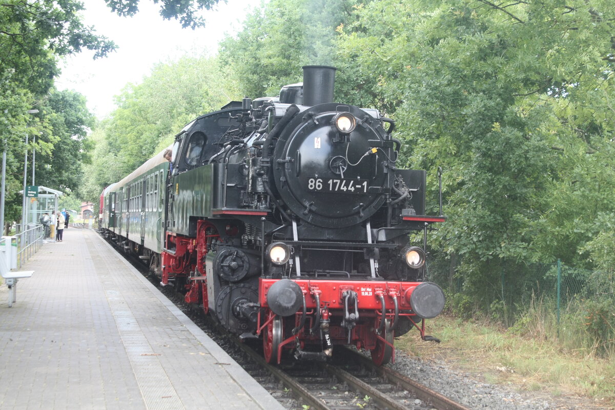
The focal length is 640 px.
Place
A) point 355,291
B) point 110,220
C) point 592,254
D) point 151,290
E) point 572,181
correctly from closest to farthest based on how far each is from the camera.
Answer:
point 355,291, point 592,254, point 572,181, point 151,290, point 110,220

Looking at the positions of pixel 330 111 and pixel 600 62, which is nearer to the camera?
pixel 330 111

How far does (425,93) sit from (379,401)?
523cm

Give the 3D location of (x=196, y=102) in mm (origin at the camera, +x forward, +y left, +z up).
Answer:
(42844, 7477, 6890)

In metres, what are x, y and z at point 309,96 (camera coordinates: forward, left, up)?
(8.03, -0.02, 1.38)

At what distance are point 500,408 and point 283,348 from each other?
2.68 metres

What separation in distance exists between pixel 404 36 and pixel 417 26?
0.96 metres

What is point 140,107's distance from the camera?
53.3 meters

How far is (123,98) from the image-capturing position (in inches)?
2410

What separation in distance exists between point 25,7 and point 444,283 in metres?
9.39

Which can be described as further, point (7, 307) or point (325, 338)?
point (7, 307)

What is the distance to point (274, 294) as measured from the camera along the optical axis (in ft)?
20.5

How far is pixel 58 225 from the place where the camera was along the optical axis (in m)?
34.3

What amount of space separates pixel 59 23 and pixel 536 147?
839 centimetres

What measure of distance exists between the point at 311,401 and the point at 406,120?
5931 mm

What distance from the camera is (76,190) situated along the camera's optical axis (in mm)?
43719

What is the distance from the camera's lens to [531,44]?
9.05 metres

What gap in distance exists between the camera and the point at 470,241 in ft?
32.3

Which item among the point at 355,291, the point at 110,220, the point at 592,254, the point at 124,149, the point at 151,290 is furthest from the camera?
the point at 124,149

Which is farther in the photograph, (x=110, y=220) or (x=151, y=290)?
(x=110, y=220)

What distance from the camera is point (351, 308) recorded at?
653cm

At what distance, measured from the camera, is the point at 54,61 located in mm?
13812

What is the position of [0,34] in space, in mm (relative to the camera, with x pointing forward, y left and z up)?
(12523, 6052, 3356)
